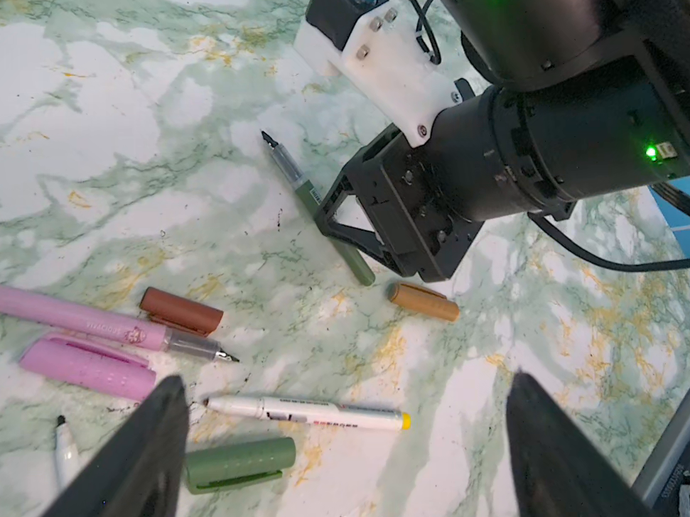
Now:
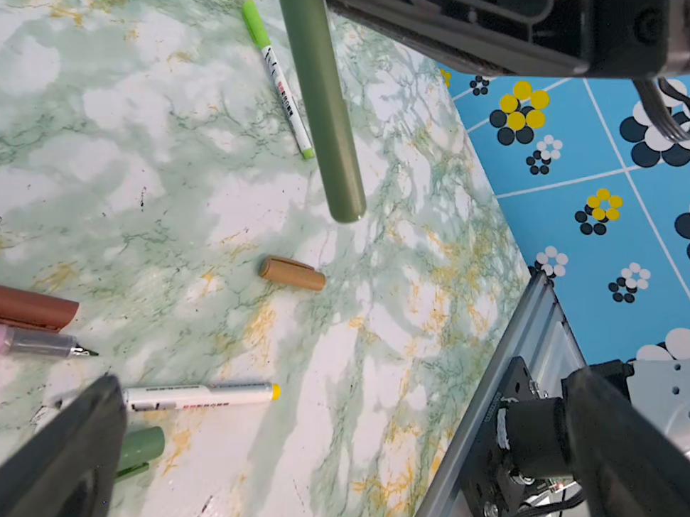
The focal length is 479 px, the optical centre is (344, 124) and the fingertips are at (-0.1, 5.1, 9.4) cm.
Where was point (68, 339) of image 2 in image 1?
[214, 344]
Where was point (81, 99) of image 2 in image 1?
[228, 129]
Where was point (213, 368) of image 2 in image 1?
[343, 388]
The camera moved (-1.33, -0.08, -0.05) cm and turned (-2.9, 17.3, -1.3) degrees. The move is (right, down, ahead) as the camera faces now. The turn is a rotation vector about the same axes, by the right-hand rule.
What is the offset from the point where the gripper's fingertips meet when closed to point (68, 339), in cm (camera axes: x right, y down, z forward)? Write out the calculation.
In image 1: (214, 344)
Lens distortion: small
With the camera's turn undone = (214, 344) rotated by (2.9, -17.3, 1.3) degrees = (39, 339)
Shift in x = 39 - 68 = -29 px
Pixels from centre = 39 - 344 = -305 px
Depth = (focal length · move right - pixels from centre · move ahead) / shift = (479 · (-1.33) - (-305) · (-0.05)) / (-29) = (-637.07 - 15.25) / (-29) = -652.32 / (-29) = 22.5 cm
Right of the camera ≈ -13.1 cm
Down from the camera ≈ 9.5 cm
From the fingertips = (right, down, depth) - fingertips = (-13.1, 9.5, 22.5) - (-0.1, 5.1, 9.4) = (-13.0, 4.4, 13.1) cm
Between the fingers? no
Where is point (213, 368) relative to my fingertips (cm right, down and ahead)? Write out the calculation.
In image 1: (343, 388)
Lens distortion: small
With the camera's turn undone = (343, 388) rotated by (2.9, -17.3, 1.3) degrees = (190, 367)
Shift in x = 190 - 213 = -23 px
Pixels from centre = 190 - 344 = -154 px
Depth = (focal length · move right - pixels from centre · move ahead) / shift = (479 · (-1.33) - (-154) · (-0.05)) / (-23) = (-637.07 - 7.7) / (-23) = -644.77 / (-23) = 28.0 cm
Right of the camera ≈ -7.7 cm
Down from the camera ≈ 13.4 cm
From the fingertips = (right, down, depth) - fingertips = (-7.7, 13.4, 28.0) - (-0.1, 5.1, 9.4) = (-7.6, 8.3, 18.6) cm
Between the fingers? no
